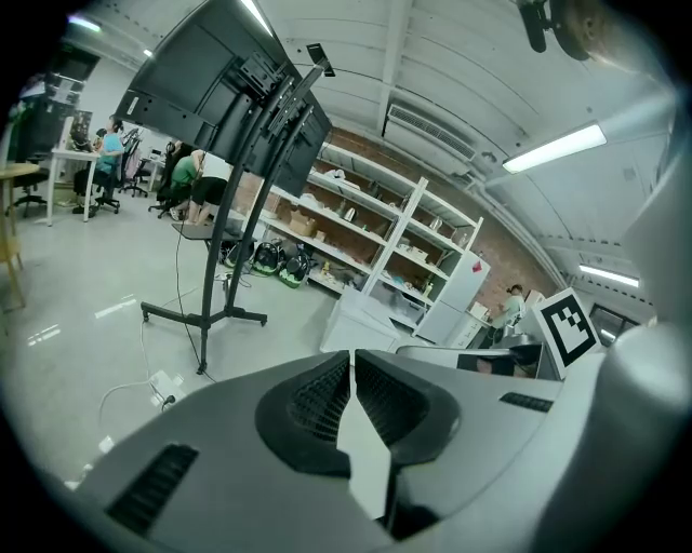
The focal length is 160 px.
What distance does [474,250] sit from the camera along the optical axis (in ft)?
8.727

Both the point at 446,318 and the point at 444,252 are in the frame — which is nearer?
the point at 446,318

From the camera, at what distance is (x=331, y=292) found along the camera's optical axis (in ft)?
8.265

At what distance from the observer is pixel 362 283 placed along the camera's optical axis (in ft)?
9.106

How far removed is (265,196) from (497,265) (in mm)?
3953

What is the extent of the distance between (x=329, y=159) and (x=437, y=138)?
5.491 feet

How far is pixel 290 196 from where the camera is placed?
6.555ft

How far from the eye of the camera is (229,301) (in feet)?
3.065

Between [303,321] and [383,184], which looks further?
[383,184]

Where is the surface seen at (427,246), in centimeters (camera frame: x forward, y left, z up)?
(267.1, -131.6, 48.8)

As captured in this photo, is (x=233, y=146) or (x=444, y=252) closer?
(x=233, y=146)

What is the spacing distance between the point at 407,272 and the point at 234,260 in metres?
2.561

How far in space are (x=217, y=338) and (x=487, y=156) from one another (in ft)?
10.092

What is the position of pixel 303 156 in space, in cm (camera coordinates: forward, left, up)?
(99.1, 34.0, 84.4)

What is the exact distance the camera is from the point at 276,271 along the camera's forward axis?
1994 mm

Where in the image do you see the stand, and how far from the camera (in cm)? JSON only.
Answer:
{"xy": [204, 312], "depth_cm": 74.3}

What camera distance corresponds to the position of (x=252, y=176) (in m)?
2.576

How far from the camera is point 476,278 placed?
7.063 feet
